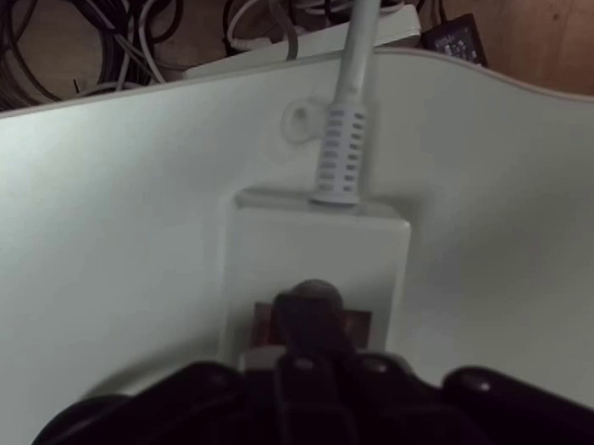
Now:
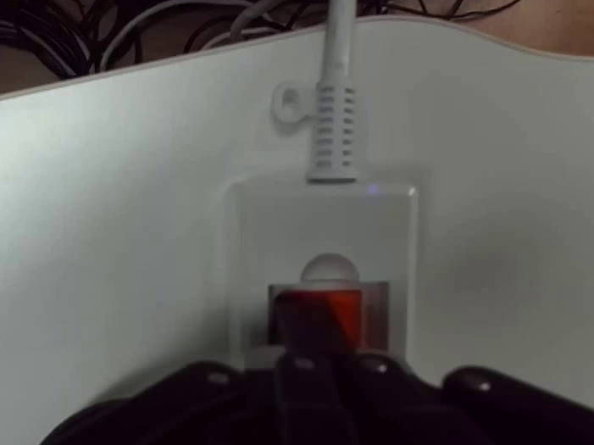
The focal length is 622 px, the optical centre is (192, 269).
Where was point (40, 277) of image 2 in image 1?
[45, 284]
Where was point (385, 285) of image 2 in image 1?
[367, 314]
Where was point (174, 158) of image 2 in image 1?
[176, 179]
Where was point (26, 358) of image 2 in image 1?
[31, 357]
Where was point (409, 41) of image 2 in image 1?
[415, 73]
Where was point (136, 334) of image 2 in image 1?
[133, 341]
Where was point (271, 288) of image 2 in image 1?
[262, 309]
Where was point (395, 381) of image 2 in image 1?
on the gripper
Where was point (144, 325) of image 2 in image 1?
[141, 333]
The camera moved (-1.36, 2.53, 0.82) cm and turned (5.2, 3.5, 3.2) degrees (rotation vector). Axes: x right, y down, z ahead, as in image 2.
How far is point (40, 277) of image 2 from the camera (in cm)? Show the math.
Same point in image 1: (45, 284)
Lens distortion: small
Corrected for the turn = (45, 284) rotated by (-5.2, -3.5, -3.2) degrees = (6, 351)
Disparity in y = 351 - 277 = 74 px
Pixels from centre = 351 - 269 = 82 px
Depth = (focal length * move down - pixels from centre * move ahead) / disparity = (622 * 2.53 - 82 * 0.82) / 74 = (1573.66 - 67.24) / 74 = 1506.42 / 74 = 20.4 cm
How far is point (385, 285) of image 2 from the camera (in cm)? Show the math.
Same point in image 1: (367, 314)
Lens distortion: small
Corrected for the turn = (367, 314) rotated by (-5.2, -3.5, -3.2) degrees = (332, 361)
Disparity in y = 361 - 285 = 76 px
Pixels from centre = 361 - 269 = 92 px
Depth = (focal length * move down - pixels from centre * move ahead) / disparity = (622 * 2.53 - 92 * 0.82) / 76 = (1573.66 - 75.44) / 76 = 1498.22 / 76 = 19.7 cm
